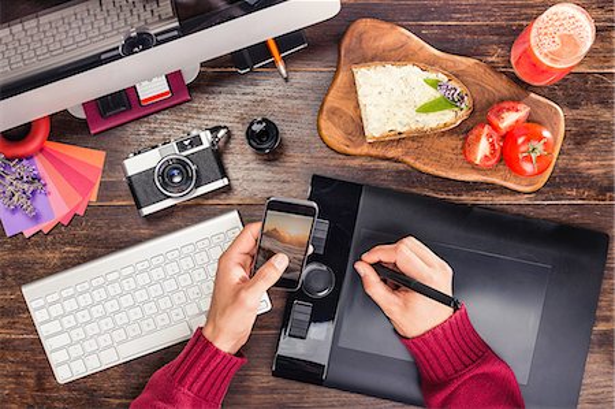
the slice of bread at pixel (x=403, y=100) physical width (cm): 10
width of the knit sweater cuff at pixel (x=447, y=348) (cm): 9
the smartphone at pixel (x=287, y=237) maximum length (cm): 11
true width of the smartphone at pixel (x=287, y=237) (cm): 6
